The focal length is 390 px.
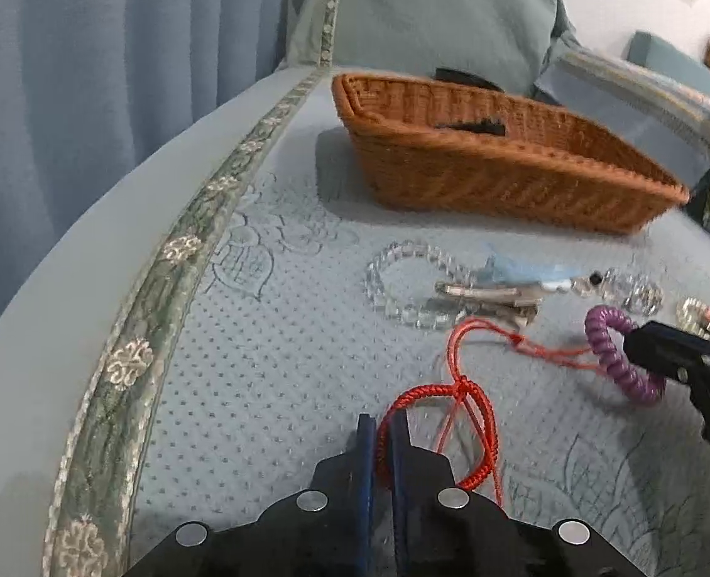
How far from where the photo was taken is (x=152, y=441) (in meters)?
0.12

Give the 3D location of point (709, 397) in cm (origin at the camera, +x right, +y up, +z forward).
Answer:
(12.4, -3.5, 8.9)

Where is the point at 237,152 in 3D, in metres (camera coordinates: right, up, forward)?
(-0.109, 0.127, 0.332)

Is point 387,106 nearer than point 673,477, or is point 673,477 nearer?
point 673,477

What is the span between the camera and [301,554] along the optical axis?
5.5cm

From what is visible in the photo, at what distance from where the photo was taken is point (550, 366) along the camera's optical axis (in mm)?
157

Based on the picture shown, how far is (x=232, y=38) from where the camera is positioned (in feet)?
2.17

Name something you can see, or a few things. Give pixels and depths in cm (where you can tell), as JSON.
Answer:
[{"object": "blue-grey bedspread", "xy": [272, 366], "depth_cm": 15.1}, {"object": "blue curtain", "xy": [39, 102]}, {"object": "clear bead bracelet", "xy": [404, 284]}, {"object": "red cord bracelet", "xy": [479, 416]}]

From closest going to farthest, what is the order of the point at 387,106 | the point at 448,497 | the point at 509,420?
1. the point at 448,497
2. the point at 509,420
3. the point at 387,106

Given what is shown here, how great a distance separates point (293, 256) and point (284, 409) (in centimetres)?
9.5

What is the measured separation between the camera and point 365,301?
0.18 m

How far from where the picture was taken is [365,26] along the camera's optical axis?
93.1 centimetres

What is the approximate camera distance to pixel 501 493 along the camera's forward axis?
11.2 centimetres

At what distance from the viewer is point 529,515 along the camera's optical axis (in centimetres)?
10.5

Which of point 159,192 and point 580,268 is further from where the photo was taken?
point 159,192

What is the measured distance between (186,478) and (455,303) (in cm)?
14.1

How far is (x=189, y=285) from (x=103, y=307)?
51 mm

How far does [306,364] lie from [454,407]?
6.1 centimetres
